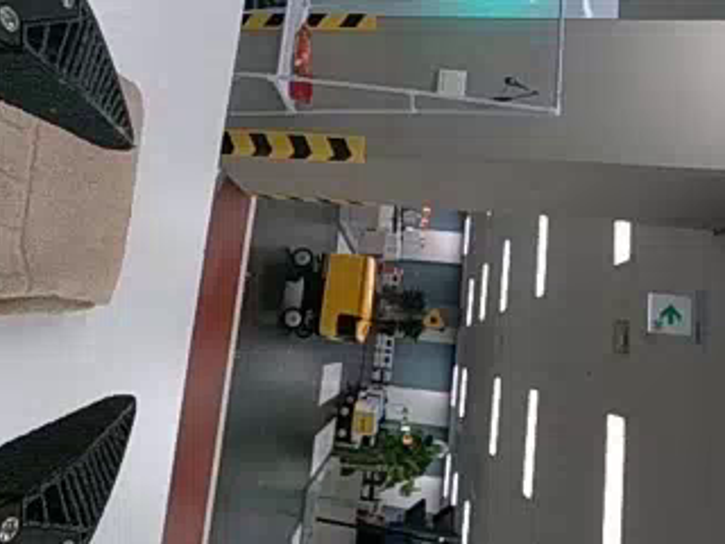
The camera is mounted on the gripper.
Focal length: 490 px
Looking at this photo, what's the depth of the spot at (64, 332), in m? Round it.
0.4
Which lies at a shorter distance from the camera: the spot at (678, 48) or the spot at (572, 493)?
spot at (678, 48)
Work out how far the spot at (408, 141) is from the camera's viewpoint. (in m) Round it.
2.3
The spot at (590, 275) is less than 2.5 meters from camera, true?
no
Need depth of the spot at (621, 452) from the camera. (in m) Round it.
3.8
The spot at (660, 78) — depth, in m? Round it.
2.2
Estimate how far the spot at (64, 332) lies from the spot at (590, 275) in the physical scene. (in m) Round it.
5.1
